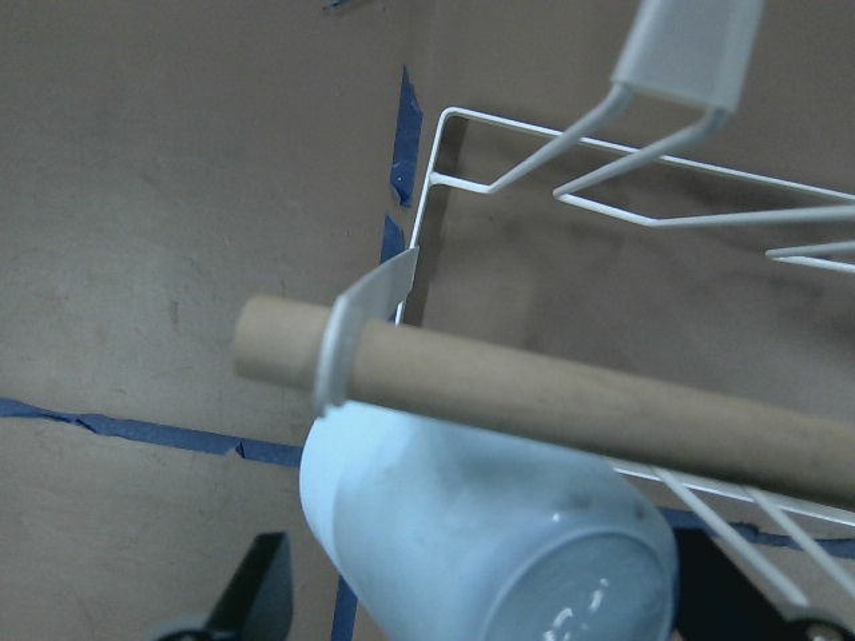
> Could you say whether the cup at <468, 534> or the wooden peg at <601, 401> is closer to the end effector tips?
The cup
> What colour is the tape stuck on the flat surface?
Dark blue
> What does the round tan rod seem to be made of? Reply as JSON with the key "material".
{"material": "wood"}
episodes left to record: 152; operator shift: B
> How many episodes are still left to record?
There are 152 episodes left to record.
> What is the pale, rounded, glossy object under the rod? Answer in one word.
Cup
